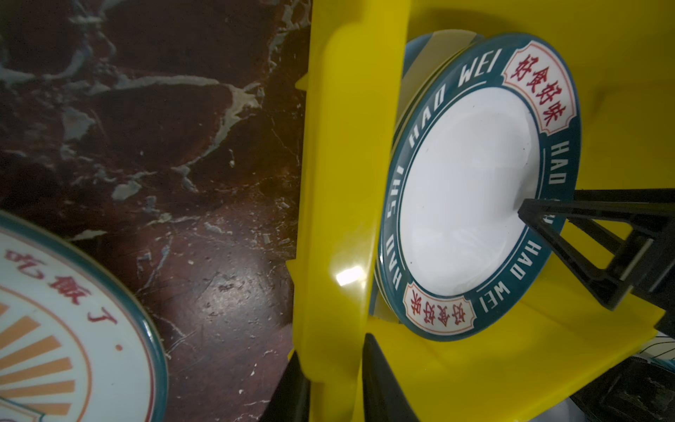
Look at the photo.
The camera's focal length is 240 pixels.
If a crop mistakenly cut the part of the plate at column 467, row 190 out of the photo, which half was kept, left or right?
(1) left
(2) right
Answer:
1
If this photo were cropped to just its right half, would most of the plate at column 467, row 190 survive the crop?
(1) no
(2) yes
Answer:
2
